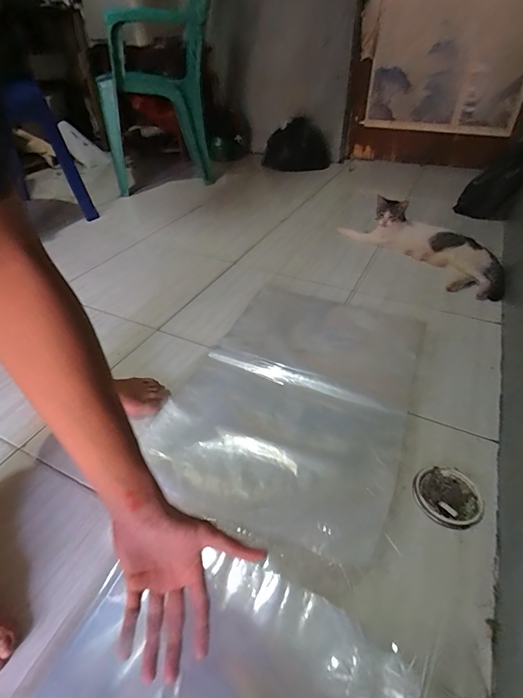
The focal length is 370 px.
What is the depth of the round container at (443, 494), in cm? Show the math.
Opposite edges: (414, 497), (481, 497)
Real size ≈ 10.8 cm
Size in the image = 481 - 414 = 67 px
Depth = focal length × real size / size in the image = 370 × 10.8 / 67 = 59.6 cm
